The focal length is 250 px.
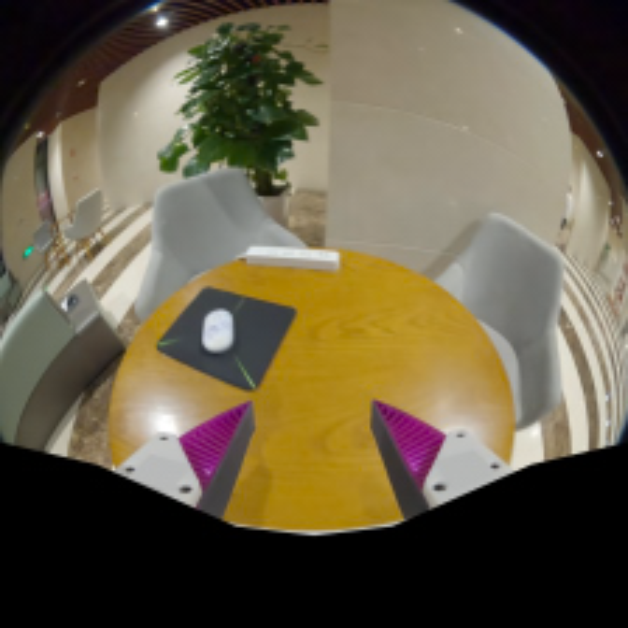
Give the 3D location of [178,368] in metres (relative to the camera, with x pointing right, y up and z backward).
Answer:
(-0.255, -0.104, -0.400)

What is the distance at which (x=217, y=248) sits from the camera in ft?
3.657

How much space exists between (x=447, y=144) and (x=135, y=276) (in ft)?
8.434

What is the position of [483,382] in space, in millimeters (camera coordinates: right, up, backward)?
(332, -136, -382)

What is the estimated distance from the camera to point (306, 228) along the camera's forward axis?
249.8cm

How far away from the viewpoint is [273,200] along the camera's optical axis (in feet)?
5.666

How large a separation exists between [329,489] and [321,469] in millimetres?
33

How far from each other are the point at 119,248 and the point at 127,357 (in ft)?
9.886

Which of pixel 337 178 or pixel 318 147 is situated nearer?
pixel 337 178

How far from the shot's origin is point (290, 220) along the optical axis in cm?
263.6

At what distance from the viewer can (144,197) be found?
3.459 m

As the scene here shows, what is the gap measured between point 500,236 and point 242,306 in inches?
40.98

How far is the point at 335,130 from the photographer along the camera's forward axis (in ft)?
2.363

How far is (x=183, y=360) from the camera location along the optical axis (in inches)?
16.20

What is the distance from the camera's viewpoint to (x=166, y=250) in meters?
0.964

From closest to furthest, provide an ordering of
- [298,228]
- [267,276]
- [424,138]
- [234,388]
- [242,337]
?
[234,388] → [242,337] → [267,276] → [424,138] → [298,228]

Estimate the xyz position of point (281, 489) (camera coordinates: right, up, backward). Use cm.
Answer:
(-4.5, -24.3, -27.1)

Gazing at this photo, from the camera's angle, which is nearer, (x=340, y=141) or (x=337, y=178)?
(x=340, y=141)

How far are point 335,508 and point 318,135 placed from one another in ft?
12.127

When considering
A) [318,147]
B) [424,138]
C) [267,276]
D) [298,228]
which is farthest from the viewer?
[318,147]

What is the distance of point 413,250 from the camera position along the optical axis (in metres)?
1.080

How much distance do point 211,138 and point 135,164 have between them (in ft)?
12.527

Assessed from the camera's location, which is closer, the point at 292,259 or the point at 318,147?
the point at 292,259
